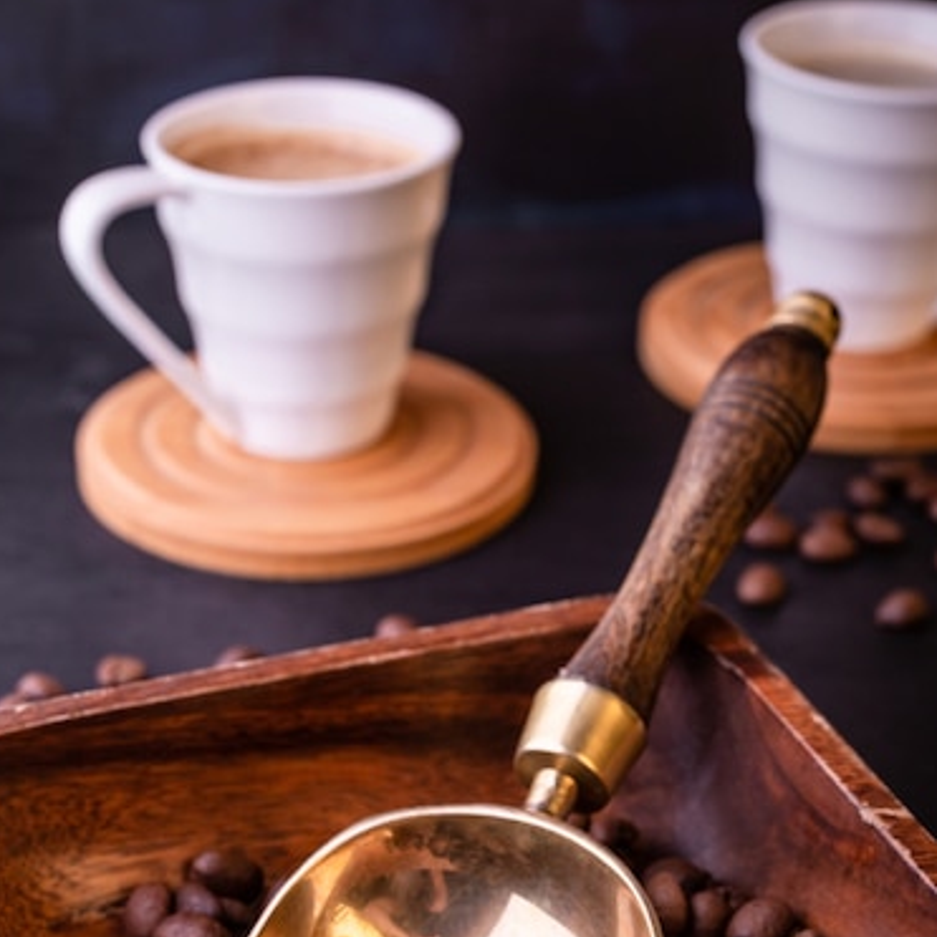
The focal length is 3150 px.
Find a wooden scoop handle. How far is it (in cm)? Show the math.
Position in the image: (685, 546)
Edges: (544, 804), (822, 299)
Span in the image = sqrt((822 - 544)^2 + (804 - 299)^2) = 576 px
Real span: about 9.6 cm
Distance = focal length * real span / span in the image = 3150 * 9.6 / 576 = 52.5 cm
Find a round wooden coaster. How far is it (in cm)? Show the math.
Position in the image: (309, 503)
Edges: (82, 488), (531, 473)
Span in the image = sqrt((531 - 82)^2 + (488 - 473)^2) = 449 px
Real span: about 9.2 cm
Distance = focal length * real span / span in the image = 3150 * 9.2 / 449 = 64.5 cm
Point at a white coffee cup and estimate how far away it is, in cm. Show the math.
Position in the image: (284, 251)
Edges: (258, 453), (299, 79)
Span in the image = sqrt((299 - 258)^2 + (453 - 79)^2) = 376 px
Real span: about 7.5 cm
Distance = focal length * real span / span in the image = 3150 * 7.5 / 376 = 62.8 cm
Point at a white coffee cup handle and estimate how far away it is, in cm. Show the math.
Position in the image: (104, 281)
Edges: (87, 178), (205, 412)
Span in the image = sqrt((205 - 87)^2 + (412 - 178)^2) = 262 px
Real span: about 5.1 cm
Distance = focal length * real span / span in the image = 3150 * 5.1 / 262 = 61.3 cm
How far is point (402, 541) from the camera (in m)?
0.629
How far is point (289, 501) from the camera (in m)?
0.635
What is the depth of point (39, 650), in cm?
60.0
